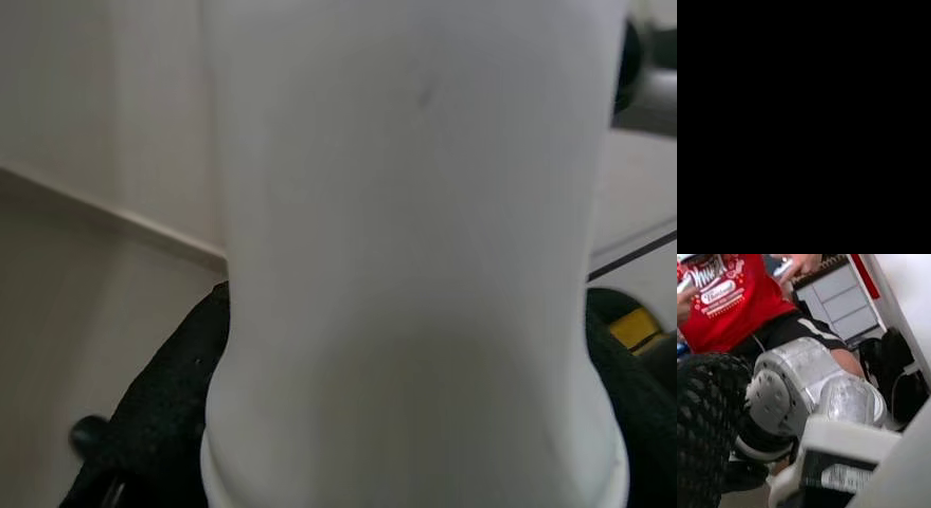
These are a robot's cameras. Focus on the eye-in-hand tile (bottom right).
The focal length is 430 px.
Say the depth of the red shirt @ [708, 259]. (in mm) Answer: Estimated at 1187 mm.
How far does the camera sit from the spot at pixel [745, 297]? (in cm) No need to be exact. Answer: Close to 122 cm.
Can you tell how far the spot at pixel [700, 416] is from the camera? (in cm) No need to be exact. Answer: 8 cm, roughly.
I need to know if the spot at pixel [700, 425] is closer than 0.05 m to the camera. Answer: nope
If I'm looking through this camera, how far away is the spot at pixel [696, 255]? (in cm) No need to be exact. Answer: Roughly 116 cm.
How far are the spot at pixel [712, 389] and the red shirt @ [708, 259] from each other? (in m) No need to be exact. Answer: It's about 1.18 m.
